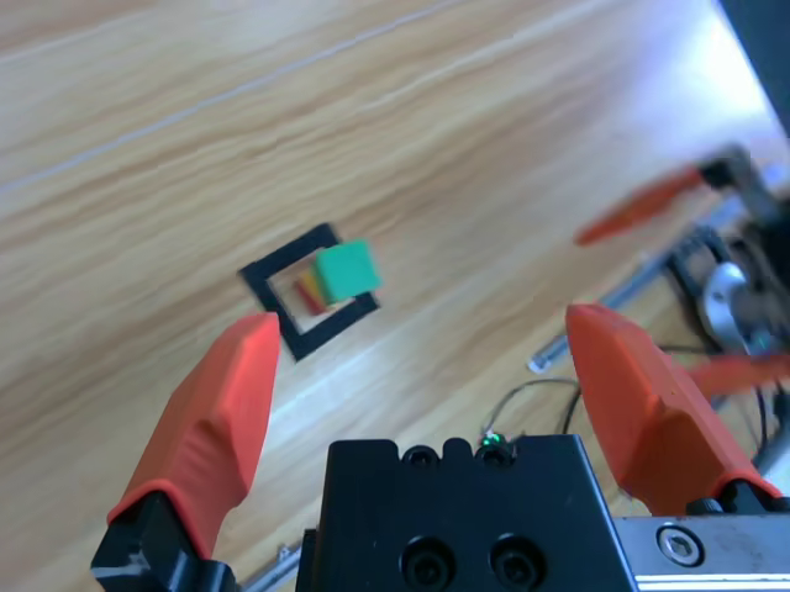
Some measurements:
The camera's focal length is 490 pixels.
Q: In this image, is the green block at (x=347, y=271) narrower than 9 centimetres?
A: Yes
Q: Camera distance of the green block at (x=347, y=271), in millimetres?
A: 391 millimetres
